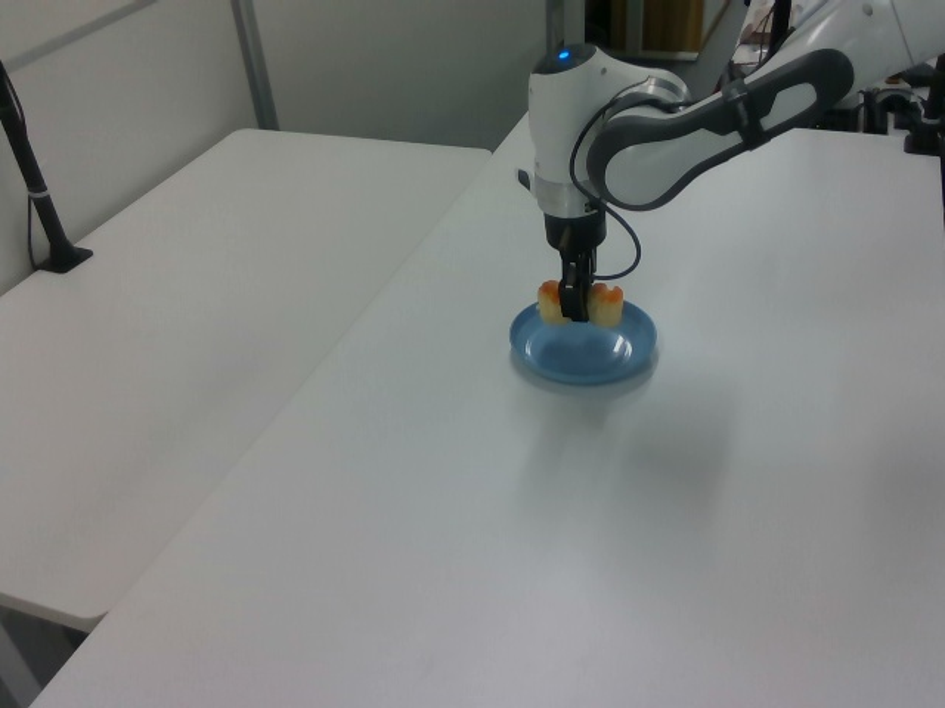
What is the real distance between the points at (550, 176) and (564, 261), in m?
0.12
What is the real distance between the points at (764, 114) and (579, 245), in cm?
28.8
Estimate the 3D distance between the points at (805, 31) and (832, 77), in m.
0.05
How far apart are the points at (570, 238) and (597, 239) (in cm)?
3.4
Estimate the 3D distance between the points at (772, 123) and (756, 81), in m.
0.04
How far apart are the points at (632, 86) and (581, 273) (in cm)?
24.4
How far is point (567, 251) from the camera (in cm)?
108.5
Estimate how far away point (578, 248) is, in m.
1.08
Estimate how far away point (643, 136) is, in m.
0.88
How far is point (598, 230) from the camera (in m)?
1.07
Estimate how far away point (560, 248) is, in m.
1.09
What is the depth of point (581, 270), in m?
1.10
